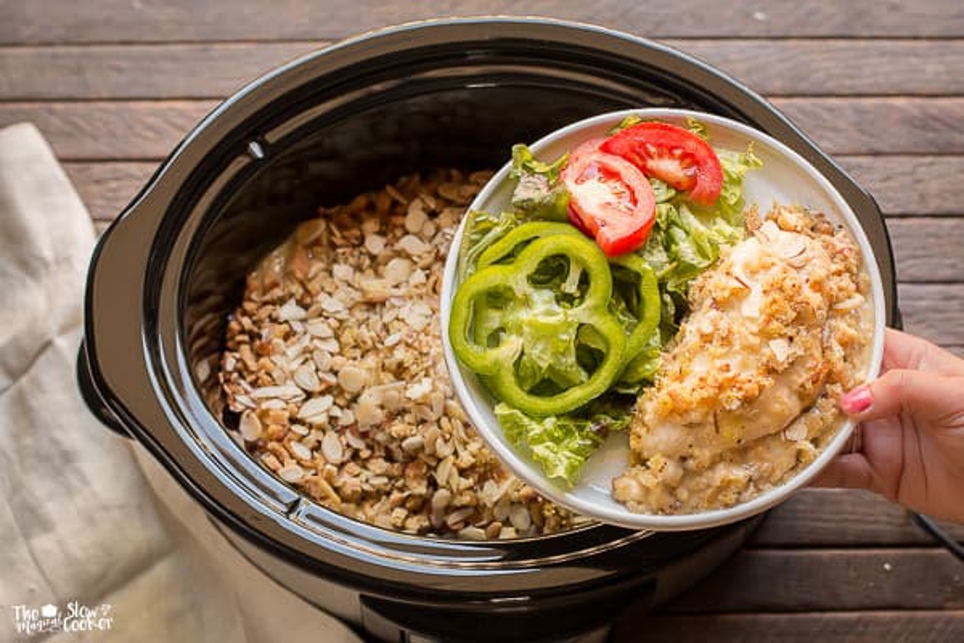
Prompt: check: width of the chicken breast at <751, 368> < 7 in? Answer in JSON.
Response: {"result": true}

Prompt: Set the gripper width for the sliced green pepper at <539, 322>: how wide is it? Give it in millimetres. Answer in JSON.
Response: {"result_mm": 79}

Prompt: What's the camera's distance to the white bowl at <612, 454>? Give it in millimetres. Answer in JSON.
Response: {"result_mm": 754}

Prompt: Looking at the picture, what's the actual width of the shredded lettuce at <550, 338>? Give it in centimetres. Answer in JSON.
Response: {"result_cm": 10.7}

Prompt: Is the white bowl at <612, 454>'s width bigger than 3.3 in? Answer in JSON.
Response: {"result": true}

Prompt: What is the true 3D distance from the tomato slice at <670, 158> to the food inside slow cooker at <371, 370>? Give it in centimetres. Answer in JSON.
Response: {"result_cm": 21.4}

